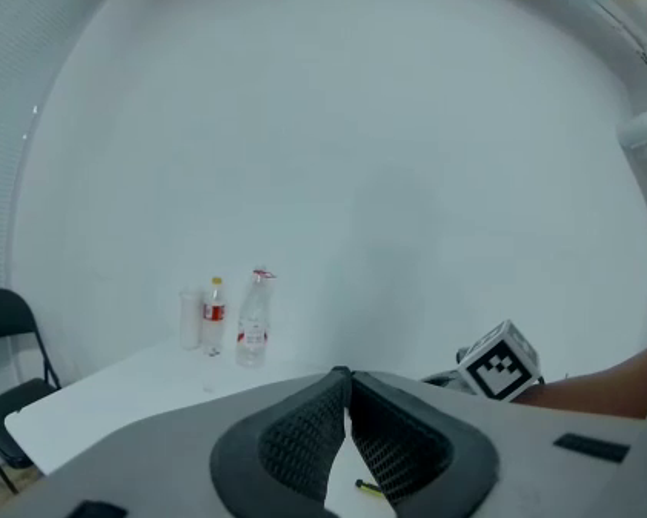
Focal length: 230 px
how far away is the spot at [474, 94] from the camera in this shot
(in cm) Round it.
~67 centimetres.
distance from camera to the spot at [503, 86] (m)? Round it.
~0.66 metres.
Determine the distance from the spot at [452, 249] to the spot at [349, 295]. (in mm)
~365 millimetres.
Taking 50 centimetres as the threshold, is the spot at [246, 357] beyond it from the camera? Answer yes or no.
Yes.
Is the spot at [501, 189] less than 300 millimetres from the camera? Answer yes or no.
No.
